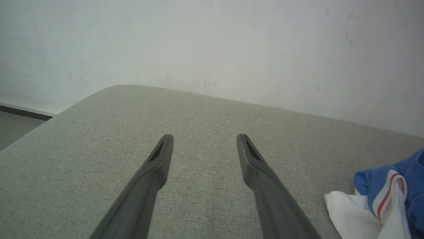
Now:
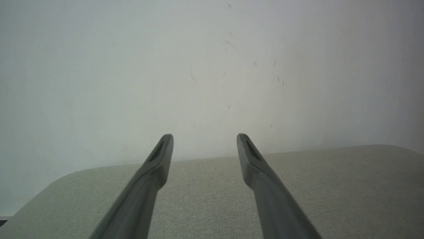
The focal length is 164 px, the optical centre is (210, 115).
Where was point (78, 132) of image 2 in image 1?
[130, 50]
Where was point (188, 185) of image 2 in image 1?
[228, 114]
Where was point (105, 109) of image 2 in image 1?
[158, 33]
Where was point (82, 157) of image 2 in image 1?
[130, 75]
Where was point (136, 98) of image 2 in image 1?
[190, 27]
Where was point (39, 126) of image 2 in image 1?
[97, 38]
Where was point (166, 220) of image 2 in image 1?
[210, 131]
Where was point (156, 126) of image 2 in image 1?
[202, 60]
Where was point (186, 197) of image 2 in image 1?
[227, 121]
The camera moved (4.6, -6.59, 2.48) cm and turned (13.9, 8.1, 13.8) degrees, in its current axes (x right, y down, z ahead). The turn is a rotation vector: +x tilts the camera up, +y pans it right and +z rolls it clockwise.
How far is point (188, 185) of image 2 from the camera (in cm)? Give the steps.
In image 1: (228, 114)
Lens distortion: small
Without the rotation = (228, 114) rotated by (-13.9, -8.1, -13.8) degrees = (209, 152)
Disparity in y = 152 - 185 = -33 px
Pixels from centre = 152 - 115 = 37 px
Depth = (focal length * move down - pixels from centre * move ahead) / disparity = (164 * (-6.59) - 37 * 2.48) / (-33) = (-1080.76 - 91.76) / (-33) = -1172.52 / (-33) = 35.5 cm
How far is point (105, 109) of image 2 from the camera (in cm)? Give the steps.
In image 1: (158, 33)
Lens distortion: small
Without the rotation = (158, 33) rotated by (-13.9, -8.1, -13.8) degrees = (123, 91)
Disparity in x = 123 - 105 = 18 px
Pixels from centre = 123 - 210 = -87 px
Depth = (focal length * move right - pixels from centre * move ahead) / disparity = (164 * 4.6 - (-87) * 2.48) / 18 = (754.4 - (-215.76)) / 18 = 970.16 / 18 = 53.9 cm
